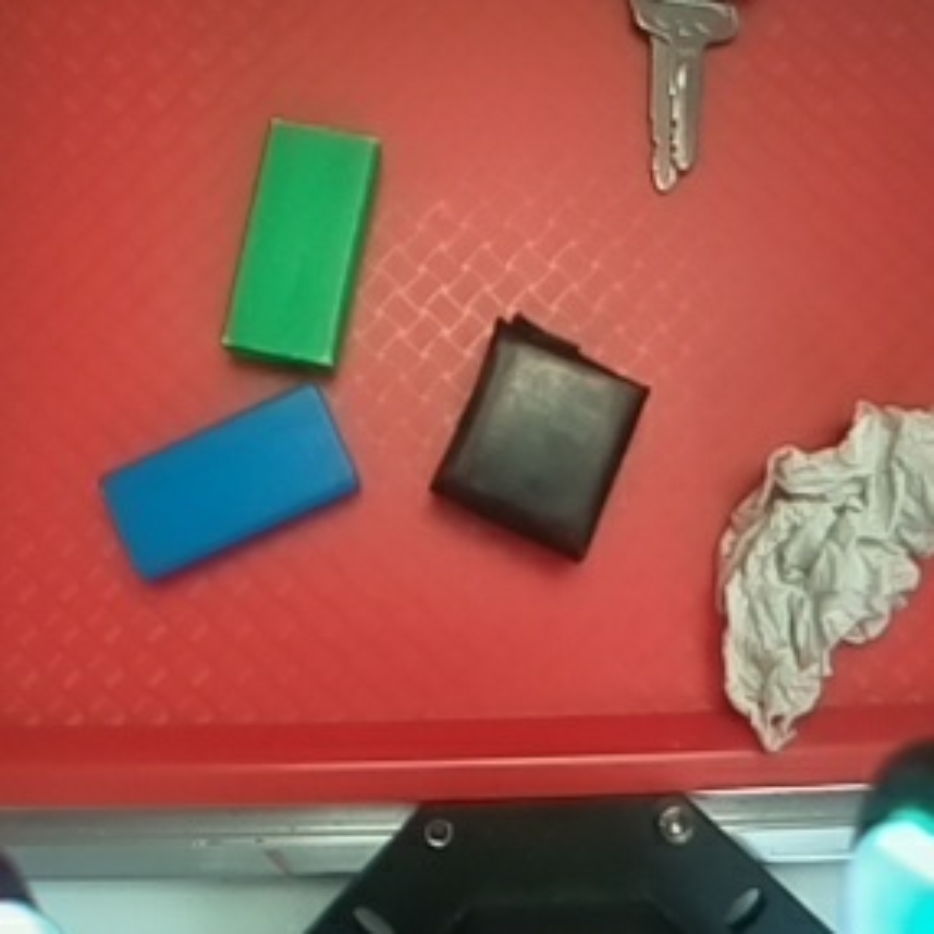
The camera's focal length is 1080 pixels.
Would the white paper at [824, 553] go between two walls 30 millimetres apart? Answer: no
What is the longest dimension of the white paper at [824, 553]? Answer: Approximately 90 millimetres.
